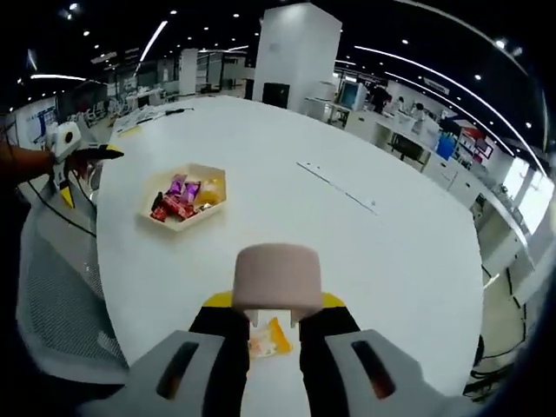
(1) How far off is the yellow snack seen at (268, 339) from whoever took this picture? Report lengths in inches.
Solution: Roughly 7.4 inches.
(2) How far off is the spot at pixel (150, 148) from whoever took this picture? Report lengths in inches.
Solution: Roughly 21.7 inches.
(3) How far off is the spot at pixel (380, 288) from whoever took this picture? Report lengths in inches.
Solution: Roughly 10.2 inches.
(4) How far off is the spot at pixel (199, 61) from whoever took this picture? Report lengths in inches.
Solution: Roughly 169.7 inches.
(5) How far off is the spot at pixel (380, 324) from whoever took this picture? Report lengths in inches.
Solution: Roughly 8.2 inches.
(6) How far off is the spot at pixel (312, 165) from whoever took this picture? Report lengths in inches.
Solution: Roughly 21.8 inches.
